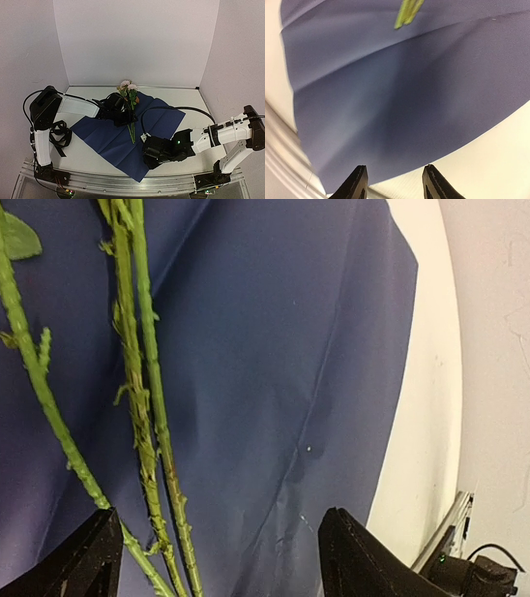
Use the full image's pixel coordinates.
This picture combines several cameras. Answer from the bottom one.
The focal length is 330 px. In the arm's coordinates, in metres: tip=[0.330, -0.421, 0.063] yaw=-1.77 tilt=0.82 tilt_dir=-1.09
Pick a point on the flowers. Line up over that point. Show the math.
Flowers: pixel (134, 373)
Going straight down, the gripper lands at: (148, 480)
Error right in the picture ≈ -0.007 m
Error up in the picture ≈ 0.048 m
Picture right, in the arm's axes = (cos(yaw), sin(yaw)) = (cos(-1.77), sin(-1.77)) = (-0.198, -0.980)
Picture up, in the arm's axes = (-sin(yaw), cos(yaw)) = (0.980, -0.198)
Move = error right · picture right + error up · picture up = -0.007 · (-0.198, -0.980) + 0.048 · (0.980, -0.198) = (0.048, -0.003) m
Target = tip + move = (0.330, -0.421) + (0.048, -0.003) = (0.378, -0.424) m
Length of the move = √(0.048² + (-0.003)²) = 0.048 m
Lined up to begin with (within 0.02 m)? 0.048 ≥ 0.02, so no
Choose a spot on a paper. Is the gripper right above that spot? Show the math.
Paper: pixel (310, 327)
Going straight down, the gripper lands at: (148, 480)
Error right in the picture ≈ 0.113 m
Error up in the picture ≈ 0.076 m
Picture right, in the arm's axes = (cos(yaw), sin(yaw)) = (cos(-1.77), sin(-1.77)) = (-0.198, -0.980)
Picture up, in the arm's axes = (-sin(yaw), cos(yaw)) = (0.980, -0.198)
Move = error right · picture right + error up · picture up = 0.113 · (-0.198, -0.980) + 0.076 · (0.980, -0.198) = (0.052, -0.126) m
Target = tip + move = (0.330, -0.421) + (0.052, -0.126) = (0.382, -0.547) m
Length of the move = √(0.052² + (-0.126)²) = 0.136 m
Lined up (within 0.02 m)? 0.136 ≥ 0.02, so no
